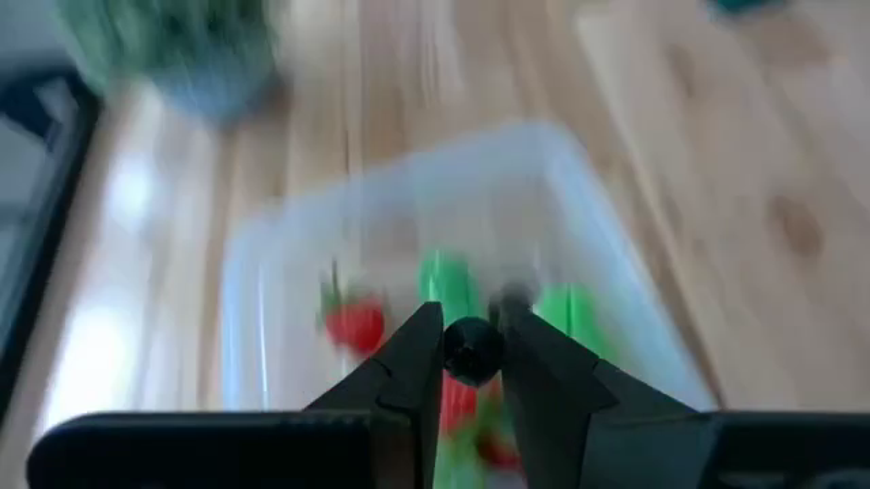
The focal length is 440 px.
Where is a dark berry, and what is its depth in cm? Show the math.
Pixel: (472, 347)
Edges: (473, 317), (473, 386)
Apparent size = 386 − 317 = 69 px
Actual size ≈ 1.5 cm
Depth = focal length × actual size / apparent size = 440 × 1.5 / 69 = 9.6 cm
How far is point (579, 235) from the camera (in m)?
0.246
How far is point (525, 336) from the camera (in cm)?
8.5
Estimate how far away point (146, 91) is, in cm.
39.9
